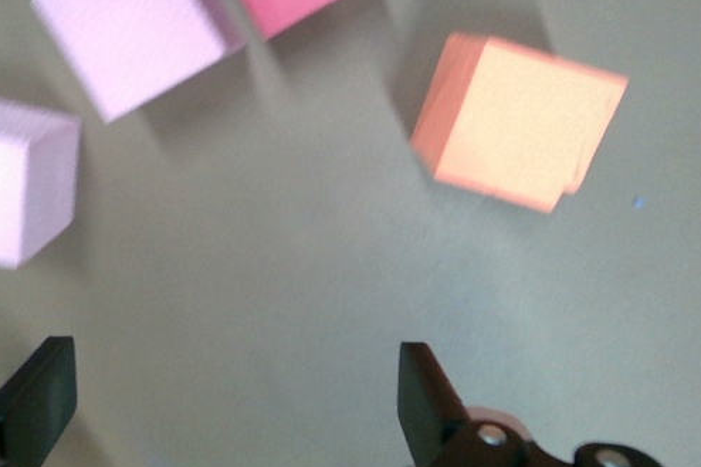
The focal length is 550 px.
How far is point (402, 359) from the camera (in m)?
0.146
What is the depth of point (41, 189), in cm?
27.3
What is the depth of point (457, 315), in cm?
31.8
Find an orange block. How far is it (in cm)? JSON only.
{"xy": [515, 117], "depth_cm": 22.4}
